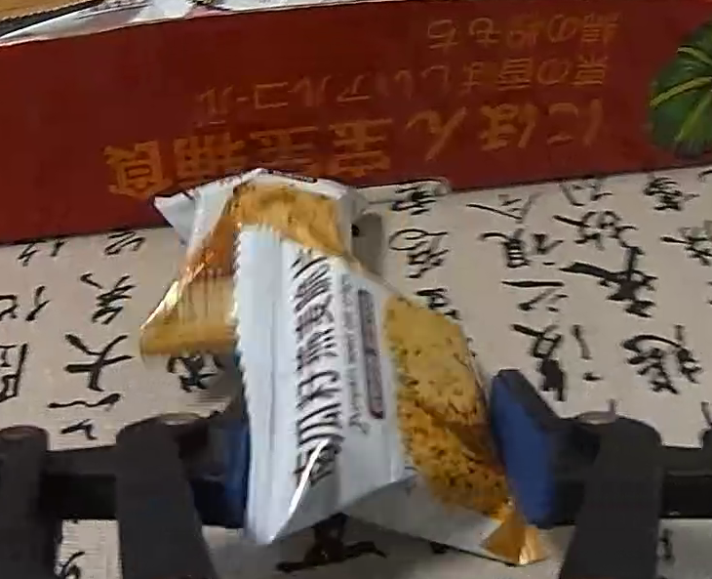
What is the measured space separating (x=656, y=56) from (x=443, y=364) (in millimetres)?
133

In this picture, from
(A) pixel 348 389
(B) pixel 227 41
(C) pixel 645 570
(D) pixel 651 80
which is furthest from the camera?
(D) pixel 651 80

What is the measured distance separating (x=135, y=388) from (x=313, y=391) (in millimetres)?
80

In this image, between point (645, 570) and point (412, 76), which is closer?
point (645, 570)

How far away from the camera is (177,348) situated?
15.5 centimetres

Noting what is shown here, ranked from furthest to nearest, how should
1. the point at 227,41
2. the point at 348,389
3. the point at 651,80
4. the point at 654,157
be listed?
the point at 654,157 → the point at 651,80 → the point at 227,41 → the point at 348,389

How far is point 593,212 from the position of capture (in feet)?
0.75

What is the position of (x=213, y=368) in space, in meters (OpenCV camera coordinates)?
(-0.036, 0.020, 0.184)

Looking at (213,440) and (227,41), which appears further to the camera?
(227,41)

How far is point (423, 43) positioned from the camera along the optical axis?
0.19m

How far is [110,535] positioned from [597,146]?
0.19 metres

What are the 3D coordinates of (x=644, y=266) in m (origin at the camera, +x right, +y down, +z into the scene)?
(0.087, -0.006, 0.209)

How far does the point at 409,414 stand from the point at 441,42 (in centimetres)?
11.1

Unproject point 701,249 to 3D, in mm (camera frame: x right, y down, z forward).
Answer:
(110, -11, 214)

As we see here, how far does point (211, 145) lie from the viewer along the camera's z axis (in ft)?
0.67

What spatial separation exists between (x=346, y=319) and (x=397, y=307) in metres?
0.01

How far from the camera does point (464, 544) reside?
0.14 meters

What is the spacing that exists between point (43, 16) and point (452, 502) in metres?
0.18

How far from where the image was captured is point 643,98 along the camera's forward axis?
21.7 cm

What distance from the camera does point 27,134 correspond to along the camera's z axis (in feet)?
0.62

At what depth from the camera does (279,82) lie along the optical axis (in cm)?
19.1

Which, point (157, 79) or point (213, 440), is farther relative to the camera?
point (157, 79)

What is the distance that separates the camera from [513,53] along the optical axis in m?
0.20
